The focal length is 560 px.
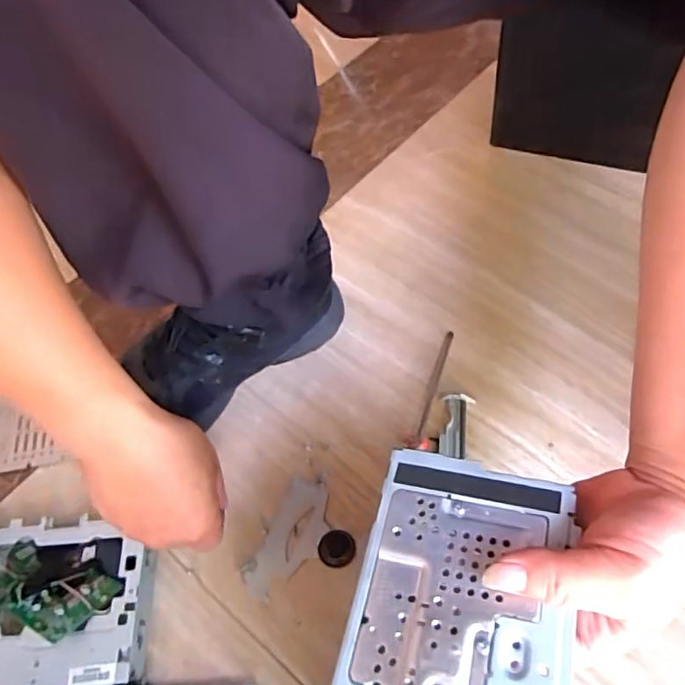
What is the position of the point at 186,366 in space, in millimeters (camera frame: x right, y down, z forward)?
(-124, 21, 473)

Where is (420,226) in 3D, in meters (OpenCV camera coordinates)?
(0.088, -0.124, 0.620)

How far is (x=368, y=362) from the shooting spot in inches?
21.15

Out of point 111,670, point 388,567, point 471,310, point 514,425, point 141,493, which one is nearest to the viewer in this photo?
point 388,567

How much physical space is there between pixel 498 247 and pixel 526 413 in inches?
7.44

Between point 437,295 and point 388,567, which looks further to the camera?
point 437,295

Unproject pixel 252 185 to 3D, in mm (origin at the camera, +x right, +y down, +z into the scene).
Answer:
(-44, -78, 301)

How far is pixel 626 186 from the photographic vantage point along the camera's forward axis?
0.599 metres

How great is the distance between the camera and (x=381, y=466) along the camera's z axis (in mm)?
478

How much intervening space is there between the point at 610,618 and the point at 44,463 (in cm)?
48.3

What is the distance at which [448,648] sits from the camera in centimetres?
23.4

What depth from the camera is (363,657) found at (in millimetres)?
239

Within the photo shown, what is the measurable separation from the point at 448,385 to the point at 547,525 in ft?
0.813

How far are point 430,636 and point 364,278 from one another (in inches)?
15.66

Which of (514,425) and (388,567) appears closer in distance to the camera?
(388,567)

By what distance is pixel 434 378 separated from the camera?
0.510 meters

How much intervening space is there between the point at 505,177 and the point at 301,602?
488 millimetres

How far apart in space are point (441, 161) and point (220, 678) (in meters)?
0.566

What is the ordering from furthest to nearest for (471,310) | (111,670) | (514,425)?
(471,310) → (514,425) → (111,670)

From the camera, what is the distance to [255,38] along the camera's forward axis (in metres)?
0.247

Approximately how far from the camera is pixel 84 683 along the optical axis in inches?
15.62

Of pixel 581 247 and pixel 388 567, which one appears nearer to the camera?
pixel 388 567

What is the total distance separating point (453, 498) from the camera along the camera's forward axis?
27.7cm
